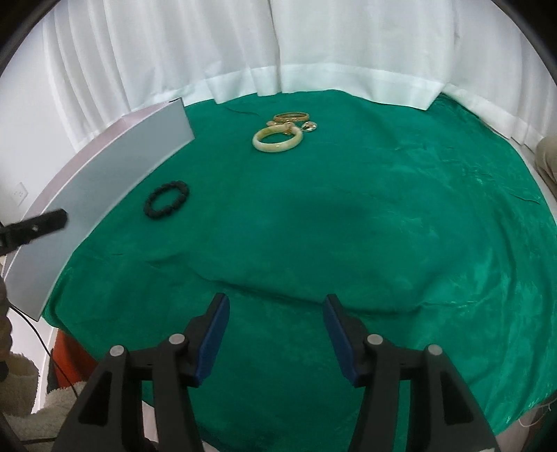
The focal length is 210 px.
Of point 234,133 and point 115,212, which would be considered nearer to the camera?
point 115,212

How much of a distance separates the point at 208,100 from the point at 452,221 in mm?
758

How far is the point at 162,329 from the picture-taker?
0.498 ft

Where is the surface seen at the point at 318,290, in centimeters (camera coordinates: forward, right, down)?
(15.7, 3.2, 4.0)

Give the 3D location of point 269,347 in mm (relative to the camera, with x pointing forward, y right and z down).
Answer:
(137, -5, 77)

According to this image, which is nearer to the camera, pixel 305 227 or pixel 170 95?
pixel 305 227

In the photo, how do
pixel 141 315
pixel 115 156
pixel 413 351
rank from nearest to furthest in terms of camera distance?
pixel 413 351, pixel 141 315, pixel 115 156

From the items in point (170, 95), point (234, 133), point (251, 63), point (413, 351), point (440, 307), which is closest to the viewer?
point (413, 351)

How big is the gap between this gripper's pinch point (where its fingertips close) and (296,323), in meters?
0.032

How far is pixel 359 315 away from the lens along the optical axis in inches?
5.56

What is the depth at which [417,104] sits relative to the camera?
378 millimetres

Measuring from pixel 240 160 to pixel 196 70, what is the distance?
549 millimetres

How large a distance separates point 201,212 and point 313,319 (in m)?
0.170

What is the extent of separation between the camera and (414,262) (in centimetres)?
15.6

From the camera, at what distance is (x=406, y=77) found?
0.337 metres

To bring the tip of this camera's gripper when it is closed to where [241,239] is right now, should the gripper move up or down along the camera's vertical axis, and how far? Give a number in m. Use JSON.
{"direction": "up", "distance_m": 0.035}

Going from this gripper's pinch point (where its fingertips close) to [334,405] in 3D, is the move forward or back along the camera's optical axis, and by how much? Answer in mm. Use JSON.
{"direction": "back", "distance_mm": 26}

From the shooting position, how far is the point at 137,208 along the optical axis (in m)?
0.272

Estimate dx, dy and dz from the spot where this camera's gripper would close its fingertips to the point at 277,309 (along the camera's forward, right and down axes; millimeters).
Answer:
(24, 0, 16)

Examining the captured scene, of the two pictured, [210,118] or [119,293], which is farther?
[210,118]

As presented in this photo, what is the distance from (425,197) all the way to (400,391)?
0.199 metres

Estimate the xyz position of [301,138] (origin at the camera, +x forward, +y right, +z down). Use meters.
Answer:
(0.304, 0.039, -0.154)

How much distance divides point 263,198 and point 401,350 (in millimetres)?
199

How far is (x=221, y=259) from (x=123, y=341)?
13.0cm

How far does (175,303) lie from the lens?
0.166m

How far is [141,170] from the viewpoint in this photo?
317 mm

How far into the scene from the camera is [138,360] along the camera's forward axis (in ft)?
0.202
